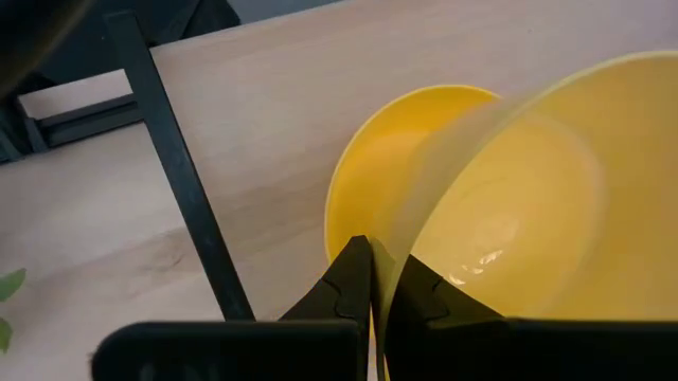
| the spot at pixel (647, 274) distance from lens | 12 cm. |
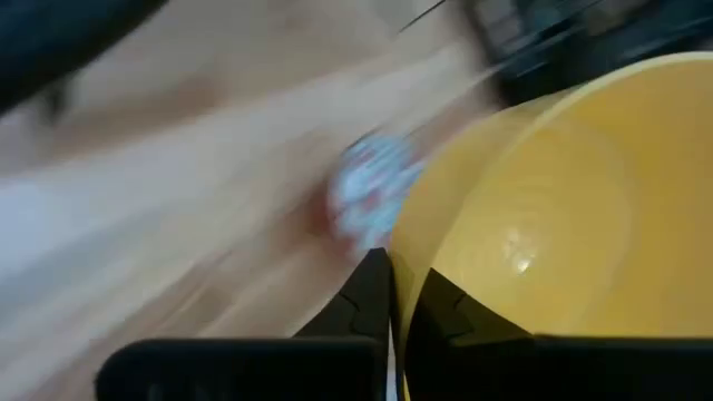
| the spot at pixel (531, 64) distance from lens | 60 cm. |
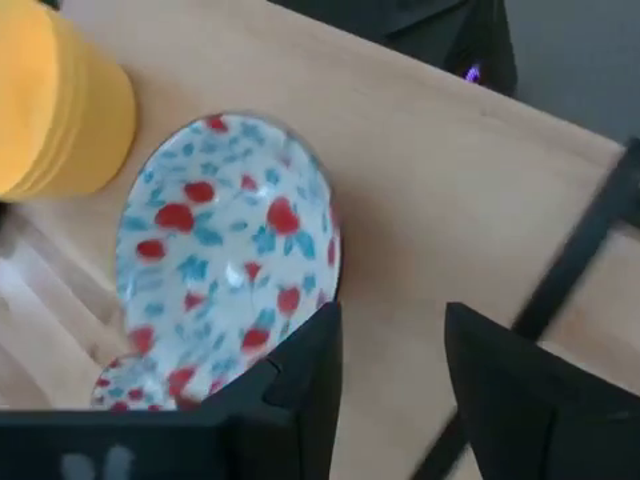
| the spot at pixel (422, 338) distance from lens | 19 cm. |
